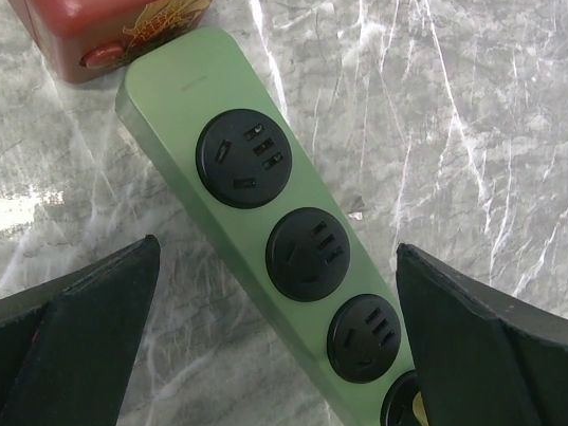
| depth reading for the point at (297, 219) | 0.158 m. |
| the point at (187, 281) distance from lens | 0.172 m. |
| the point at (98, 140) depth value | 0.158 m. |
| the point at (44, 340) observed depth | 0.083 m. |
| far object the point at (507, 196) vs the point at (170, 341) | The point at (507, 196). |
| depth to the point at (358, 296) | 0.171 m. |
